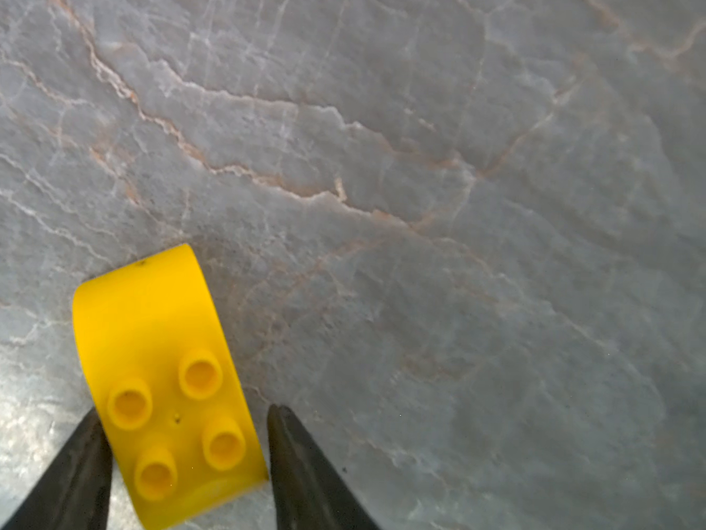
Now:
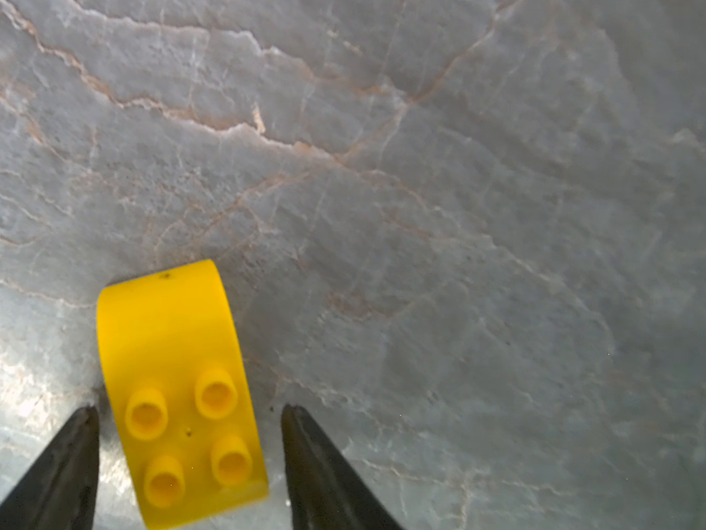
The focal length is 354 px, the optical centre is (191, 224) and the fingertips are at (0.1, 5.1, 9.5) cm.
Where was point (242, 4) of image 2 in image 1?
[329, 82]
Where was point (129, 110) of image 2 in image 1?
[221, 176]
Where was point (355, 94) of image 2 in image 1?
[428, 167]
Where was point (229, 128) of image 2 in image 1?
[313, 195]
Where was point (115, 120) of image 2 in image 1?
[207, 185]
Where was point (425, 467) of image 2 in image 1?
[489, 529]
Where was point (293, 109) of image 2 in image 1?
[372, 180]
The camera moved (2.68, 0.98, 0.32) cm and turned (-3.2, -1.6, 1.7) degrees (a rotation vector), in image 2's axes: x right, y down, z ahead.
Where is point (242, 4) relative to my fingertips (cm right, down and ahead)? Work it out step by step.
Match in image 1: (329, 82)
Lens distortion: small
With the camera's turn undone = (329, 82) rotated by (3.2, 1.6, -1.7) degrees = (339, 52)
Shift in x = 339 - 242 = 97 px
Pixels from centre = 339 - 191 = 148 px
Depth = (focal length · move right - pixels from centre · move ahead) / shift = (354 · 2.68 - 148 · 0.32) / 97 = (948.72 - 47.36) / 97 = 901.36 / 97 = 9.3 cm
Right of the camera ≈ 1.4 cm
Down from the camera ≈ -5.4 cm
Offset = (right, down, depth) - fingertips = (1.4, -5.4, 9.3) - (0.1, 5.1, 9.5) = (1.3, -10.5, -0.2) cm
Between the fingers? no
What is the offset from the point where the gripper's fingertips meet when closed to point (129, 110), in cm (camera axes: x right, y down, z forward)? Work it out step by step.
Match in image 1: (221, 176)
Lens distortion: small
With the camera's turn undone = (221, 176) rotated by (3.2, 1.6, -1.7) degrees = (230, 155)
Shift in x = 230 - 129 = 101 px
Pixels from centre = 230 - 191 = 39 px
Depth = (focal length · move right - pixels from centre · move ahead) / shift = (354 · 2.68 - 39 · 0.32) / 101 = (948.72 - 12.48) / 101 = 936.24 / 101 = 9.3 cm
Right of the camera ≈ -1.6 cm
Down from the camera ≈ -2.8 cm
Offset = (right, down, depth) - fingertips = (-1.6, -2.8, 9.3) - (0.1, 5.1, 9.5) = (-1.7, -7.9, -0.2) cm
Between the fingers? no
